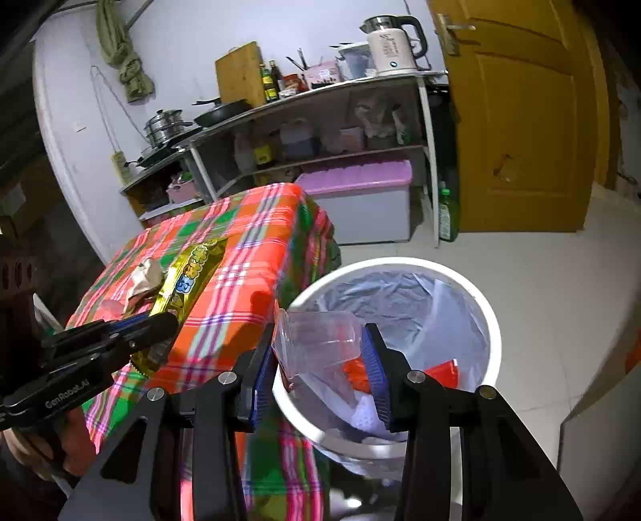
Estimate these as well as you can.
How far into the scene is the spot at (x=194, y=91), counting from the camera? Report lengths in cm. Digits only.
112.4
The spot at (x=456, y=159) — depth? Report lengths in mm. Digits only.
881
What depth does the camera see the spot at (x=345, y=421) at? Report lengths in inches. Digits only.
11.2
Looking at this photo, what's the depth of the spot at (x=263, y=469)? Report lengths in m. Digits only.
0.153
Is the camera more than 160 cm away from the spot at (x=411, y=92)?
nope
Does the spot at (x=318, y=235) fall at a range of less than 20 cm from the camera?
nope
